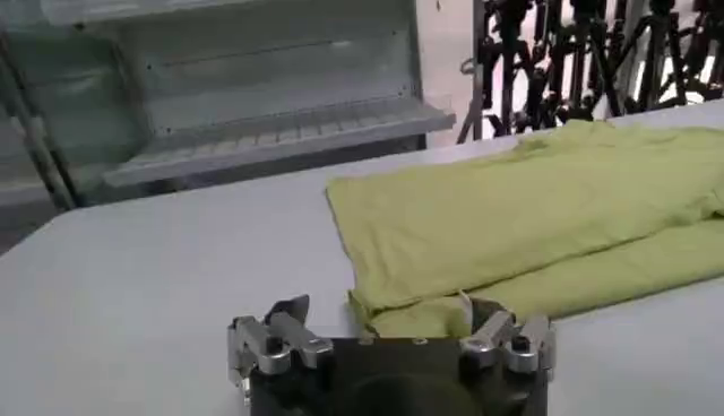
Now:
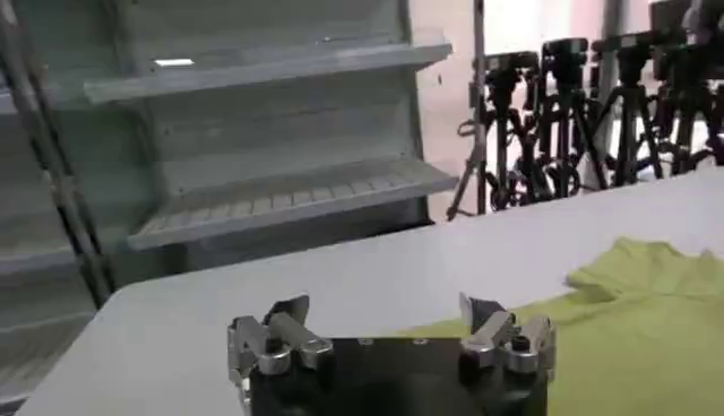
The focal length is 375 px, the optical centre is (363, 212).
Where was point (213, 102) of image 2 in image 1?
[196, 33]
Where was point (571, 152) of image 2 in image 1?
[586, 93]
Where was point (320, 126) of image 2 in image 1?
[312, 61]
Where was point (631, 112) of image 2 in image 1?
[659, 47]
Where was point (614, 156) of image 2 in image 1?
[635, 99]
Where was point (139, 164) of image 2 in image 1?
[121, 100]
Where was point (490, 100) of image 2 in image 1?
[496, 30]
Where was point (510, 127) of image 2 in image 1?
[517, 60]
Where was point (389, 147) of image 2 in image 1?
[387, 86]
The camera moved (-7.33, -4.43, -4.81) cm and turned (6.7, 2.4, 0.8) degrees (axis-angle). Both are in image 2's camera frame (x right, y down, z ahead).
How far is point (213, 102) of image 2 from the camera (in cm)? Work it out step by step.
In image 1: (196, 33)
Lens distortion: small
Without the rotation = (196, 33) rotated by (-6.7, -2.4, -0.8) degrees = (183, 84)
Parallax in x = 183 − 213 = -30 px
Pixels from centre = 183 − 363 = -180 px
Depth = (focal length × move right − pixels from centre × move ahead) / parallax = (375 × (-7.33) − (-180) × (-4.81)) / (-30) = (-2748.75 − 865.8) / (-30) = -3614.55 / (-30) = 120.5 cm
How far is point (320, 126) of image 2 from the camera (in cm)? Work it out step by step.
In image 1: (312, 61)
Lens distortion: small
Without the rotation = (312, 61) rotated by (-6.7, -2.4, -0.8) degrees = (296, 110)
Parallax in x = 296 − 320 = -24 px
Pixels from centre = 296 − 363 = -67 px
Depth = (focal length × move right − pixels from centre × move ahead) / parallax = (375 × (-7.33) − (-67) × (-4.81)) / (-24) = (-2748.75 − 322.27) / (-24) = -3071.02 / (-24) = 128.0 cm
